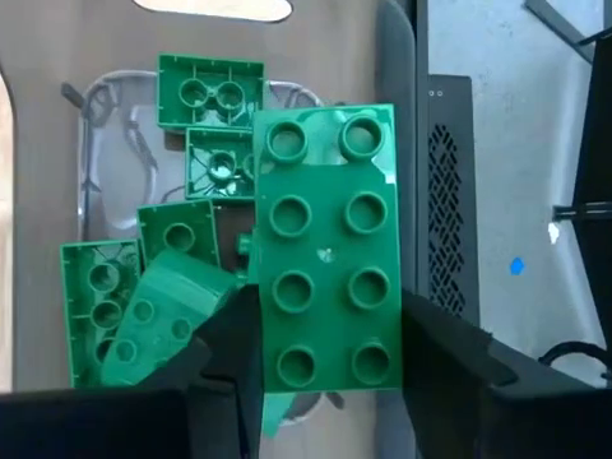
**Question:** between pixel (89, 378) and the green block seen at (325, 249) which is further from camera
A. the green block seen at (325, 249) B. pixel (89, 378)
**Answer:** B.

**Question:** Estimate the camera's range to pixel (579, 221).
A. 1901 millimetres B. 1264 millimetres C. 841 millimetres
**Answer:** B.

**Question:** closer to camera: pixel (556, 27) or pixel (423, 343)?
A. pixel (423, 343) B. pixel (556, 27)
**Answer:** A.

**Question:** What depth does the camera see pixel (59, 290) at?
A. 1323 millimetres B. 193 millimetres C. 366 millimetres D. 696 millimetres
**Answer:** B.

